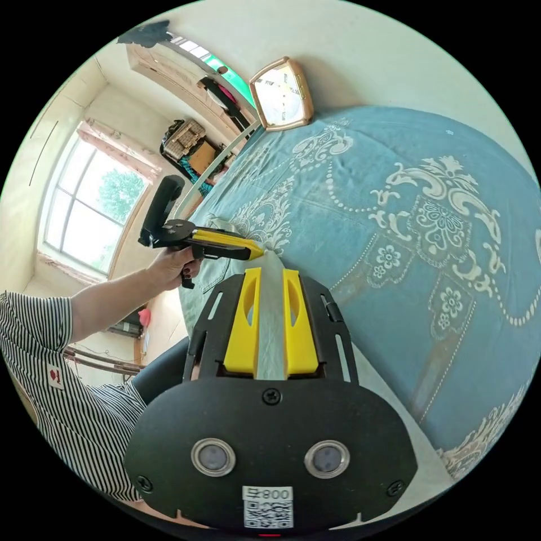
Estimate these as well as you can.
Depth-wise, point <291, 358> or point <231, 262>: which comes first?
Point <291, 358>

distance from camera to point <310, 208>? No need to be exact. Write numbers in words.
Thirty-four centimetres

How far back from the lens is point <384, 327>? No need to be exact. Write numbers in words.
Eighteen centimetres

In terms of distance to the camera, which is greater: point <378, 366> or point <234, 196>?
Point <234, 196>

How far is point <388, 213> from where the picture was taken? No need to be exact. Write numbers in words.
Twenty-two centimetres

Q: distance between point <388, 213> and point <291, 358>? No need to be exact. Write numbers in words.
Twenty-nine centimetres

